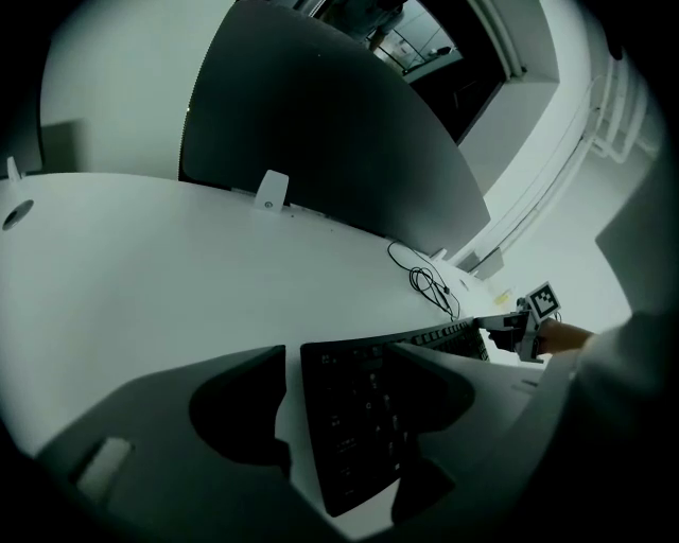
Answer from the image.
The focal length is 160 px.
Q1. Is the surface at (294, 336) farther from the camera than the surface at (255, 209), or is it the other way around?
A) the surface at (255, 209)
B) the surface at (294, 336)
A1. A

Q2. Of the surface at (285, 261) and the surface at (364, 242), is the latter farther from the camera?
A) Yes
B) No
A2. A

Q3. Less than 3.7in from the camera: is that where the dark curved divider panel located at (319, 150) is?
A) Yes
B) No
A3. B

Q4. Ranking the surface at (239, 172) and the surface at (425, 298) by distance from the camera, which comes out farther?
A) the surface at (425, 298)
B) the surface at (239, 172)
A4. A

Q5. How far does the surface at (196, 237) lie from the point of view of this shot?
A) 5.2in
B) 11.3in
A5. A

